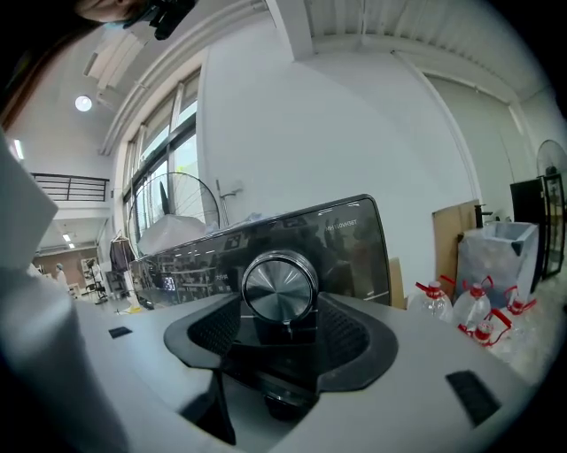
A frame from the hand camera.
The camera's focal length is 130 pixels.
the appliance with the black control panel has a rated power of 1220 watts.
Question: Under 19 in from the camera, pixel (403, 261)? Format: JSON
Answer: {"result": false}

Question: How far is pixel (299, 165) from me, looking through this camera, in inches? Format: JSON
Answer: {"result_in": 32.9}

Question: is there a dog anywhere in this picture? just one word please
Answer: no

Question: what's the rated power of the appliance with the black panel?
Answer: 1220 watts

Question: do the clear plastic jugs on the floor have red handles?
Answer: yes, their handles are red.

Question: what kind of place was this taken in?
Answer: a bright, high-ceilinged indoor space

